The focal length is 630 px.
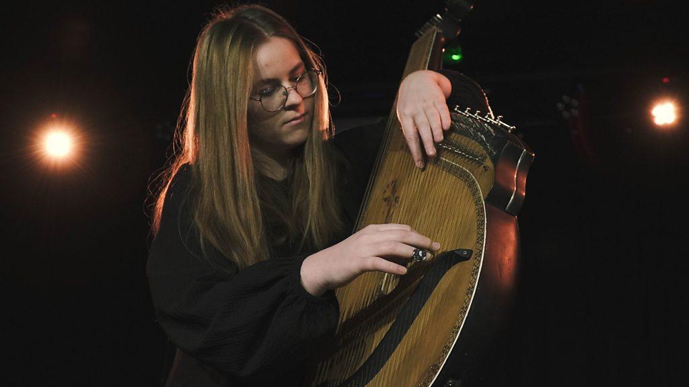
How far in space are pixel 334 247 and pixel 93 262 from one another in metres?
3.07

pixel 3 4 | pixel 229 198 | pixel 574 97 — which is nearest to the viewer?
pixel 229 198

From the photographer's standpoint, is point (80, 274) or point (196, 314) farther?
point (80, 274)

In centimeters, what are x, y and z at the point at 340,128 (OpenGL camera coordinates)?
(-2, 37, -362)

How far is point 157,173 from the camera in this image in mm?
3756

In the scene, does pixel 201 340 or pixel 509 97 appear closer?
pixel 201 340

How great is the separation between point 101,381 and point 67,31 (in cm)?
202

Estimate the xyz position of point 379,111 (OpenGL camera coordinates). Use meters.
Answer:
(0.19, 0.46, -3.54)

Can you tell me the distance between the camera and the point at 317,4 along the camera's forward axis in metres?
3.06

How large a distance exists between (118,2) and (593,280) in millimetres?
3096

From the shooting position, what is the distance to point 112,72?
10.9ft

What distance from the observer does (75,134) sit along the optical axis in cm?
328

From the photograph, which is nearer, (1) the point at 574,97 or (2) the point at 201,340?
(2) the point at 201,340

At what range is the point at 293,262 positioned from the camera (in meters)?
1.11

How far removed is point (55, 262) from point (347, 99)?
185 cm

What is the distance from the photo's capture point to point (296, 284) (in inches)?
41.8

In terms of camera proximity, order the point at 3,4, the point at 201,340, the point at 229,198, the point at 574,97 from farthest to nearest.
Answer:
1. the point at 574,97
2. the point at 3,4
3. the point at 229,198
4. the point at 201,340

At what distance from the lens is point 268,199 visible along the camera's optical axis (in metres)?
1.44

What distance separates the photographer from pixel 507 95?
3.41 meters

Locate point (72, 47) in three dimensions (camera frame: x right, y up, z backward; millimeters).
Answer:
(-1341, 719, -3115)

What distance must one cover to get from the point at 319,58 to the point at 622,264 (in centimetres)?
283

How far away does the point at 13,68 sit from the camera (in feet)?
9.77

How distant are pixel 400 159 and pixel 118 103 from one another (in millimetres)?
2531
